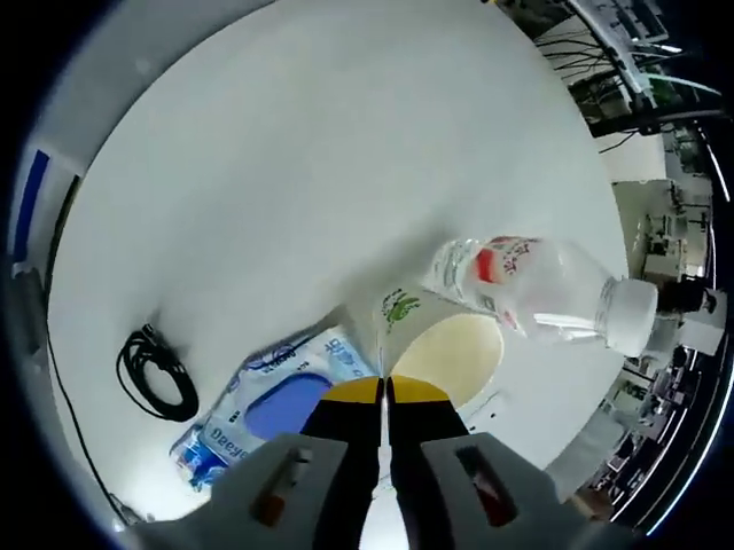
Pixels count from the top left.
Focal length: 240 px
closest to cam between point (546,257) and point (469,237)?
Point (546,257).
Less than 450mm from the camera: is that where point (462,89) is?
Yes.
am i right that point (475,430) is further from camera than point (477,343)
Yes.
What is the distance between the camera and point (198,147)?
147mm.
What depth does the camera see point (255,289) at?
178mm.
